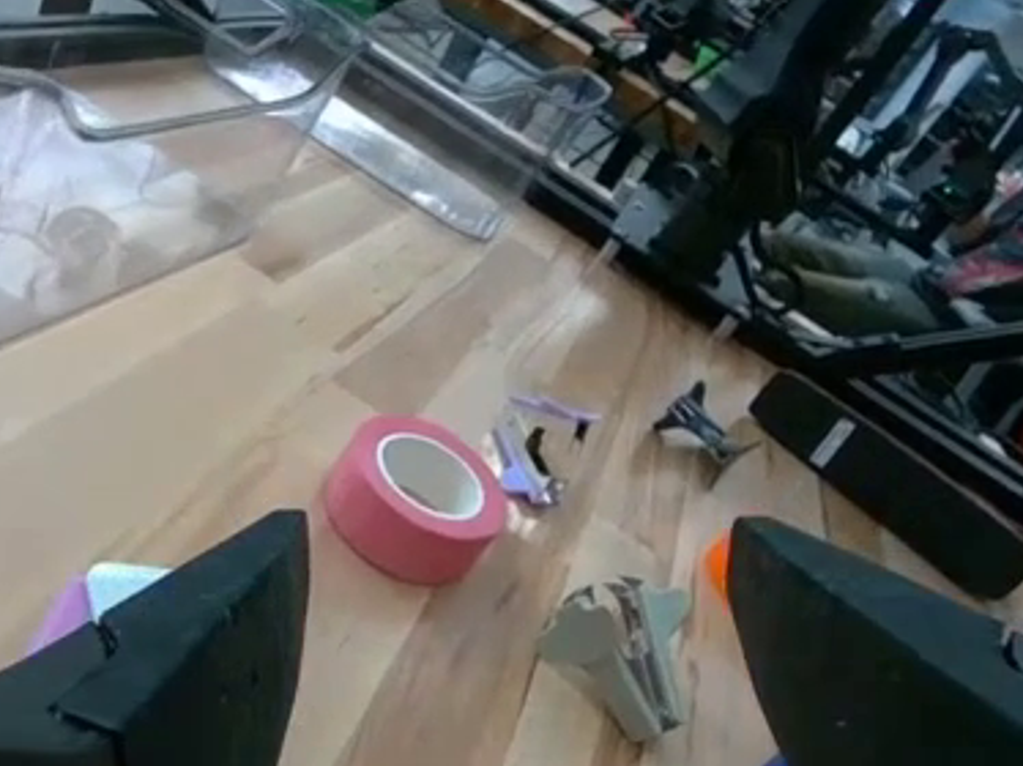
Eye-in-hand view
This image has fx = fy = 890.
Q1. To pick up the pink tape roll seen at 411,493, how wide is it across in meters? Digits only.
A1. 0.061

